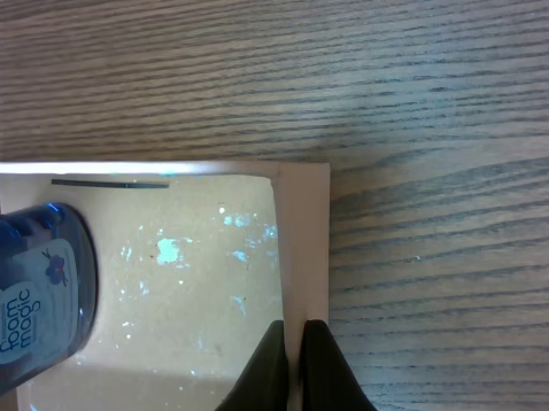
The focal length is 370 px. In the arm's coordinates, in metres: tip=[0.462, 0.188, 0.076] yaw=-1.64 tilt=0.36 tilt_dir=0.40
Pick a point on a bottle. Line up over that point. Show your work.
Bottle: at (13, 263)
Where the gripper would land: (323, 260)
Error right in the image: about -0.125 m
Error up in the image: about 0.002 m
Image right, in the arm's axes = (cos(yaw), sin(yaw)) = (cos(-1.64), sin(-1.64)) = (-0.069, -0.998)
Image up, in the arm's axes = (-sin(yaw), cos(yaw)) = (0.998, -0.069)
Move = error right * image right + error up * image up = -0.125 * (-0.069, -0.998) + 0.002 * (0.998, -0.069) = (0.011, 0.125) m
Goal = tip + move = (0.462, 0.188) + (0.011, 0.125) = (0.473, 0.313) m
Length of the move = sqrt(0.011^2 + 0.125^2) = 0.125 m
Lined up to begin with (within 0.02 m)? 0.125 >= 0.02, so no
